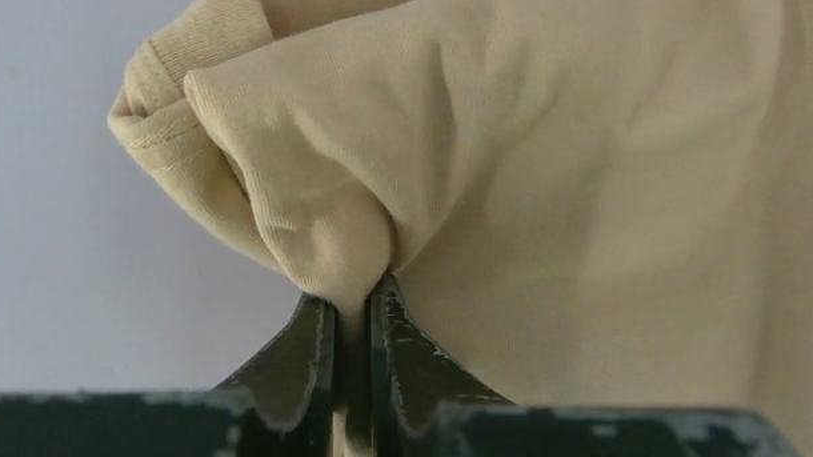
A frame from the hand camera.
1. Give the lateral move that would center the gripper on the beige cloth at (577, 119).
Right 2.1 inches
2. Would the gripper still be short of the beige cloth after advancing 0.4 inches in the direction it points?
Yep
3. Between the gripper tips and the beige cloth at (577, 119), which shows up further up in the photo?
The beige cloth at (577, 119)
